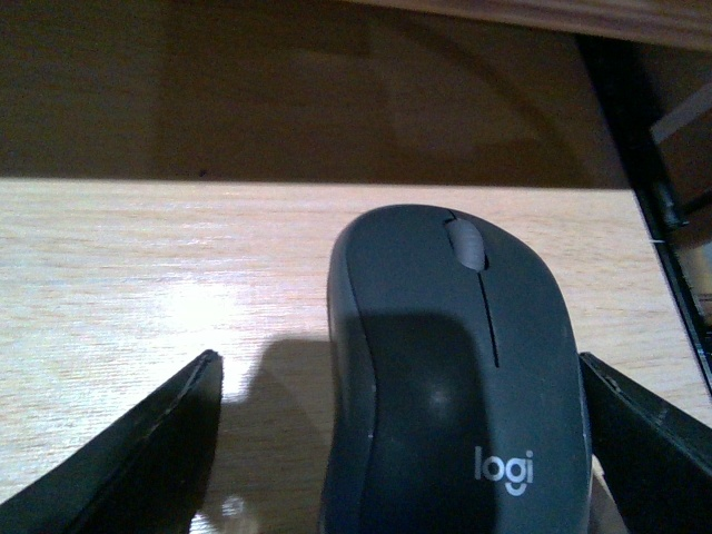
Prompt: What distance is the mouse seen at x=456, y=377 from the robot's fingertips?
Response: 2.1 centimetres away.

